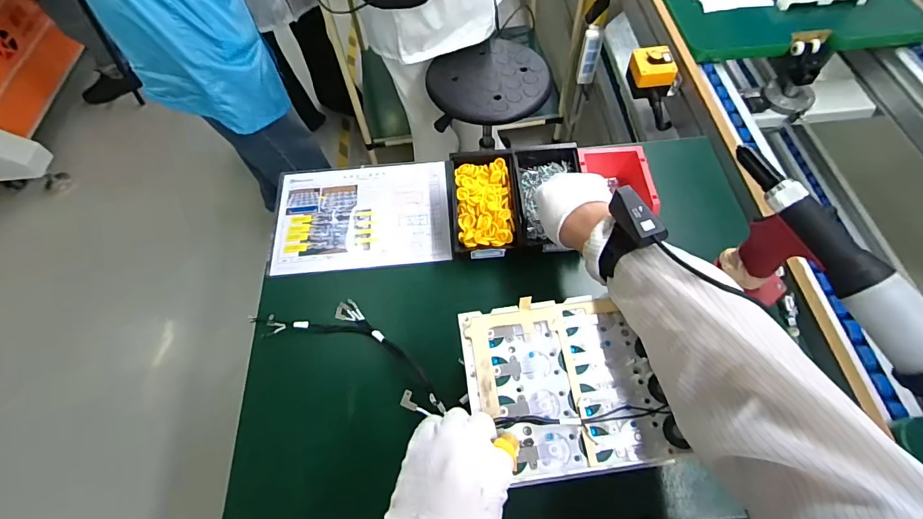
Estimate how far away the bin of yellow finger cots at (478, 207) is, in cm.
71.1
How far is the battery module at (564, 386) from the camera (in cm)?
45.7
